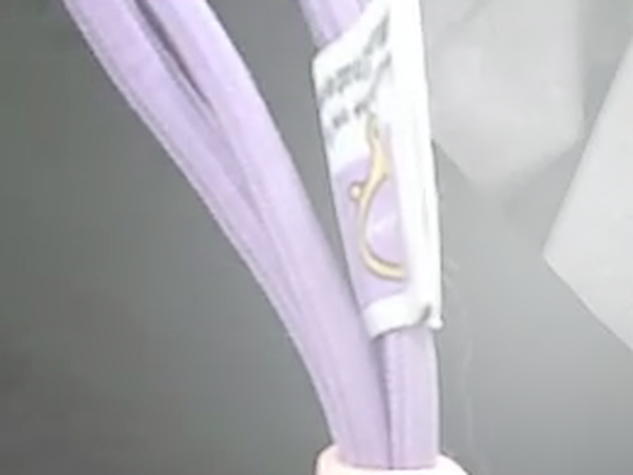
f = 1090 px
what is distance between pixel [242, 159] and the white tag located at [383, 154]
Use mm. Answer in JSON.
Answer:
{"value_mm": 14}
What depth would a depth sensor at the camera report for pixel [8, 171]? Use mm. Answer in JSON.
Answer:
{"value_mm": 475}
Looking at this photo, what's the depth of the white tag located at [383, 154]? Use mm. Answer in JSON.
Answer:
{"value_mm": 108}
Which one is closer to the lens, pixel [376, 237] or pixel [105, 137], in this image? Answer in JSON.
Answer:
{"value": "pixel [376, 237]"}
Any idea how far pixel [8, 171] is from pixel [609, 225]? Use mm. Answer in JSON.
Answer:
{"value_mm": 303}
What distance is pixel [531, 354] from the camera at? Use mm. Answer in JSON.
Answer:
{"value_mm": 487}
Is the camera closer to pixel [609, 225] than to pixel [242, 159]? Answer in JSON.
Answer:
{"value": false}
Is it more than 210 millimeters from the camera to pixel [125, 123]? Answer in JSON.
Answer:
{"value": true}
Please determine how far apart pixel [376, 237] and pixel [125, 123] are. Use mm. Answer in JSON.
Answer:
{"value_mm": 408}
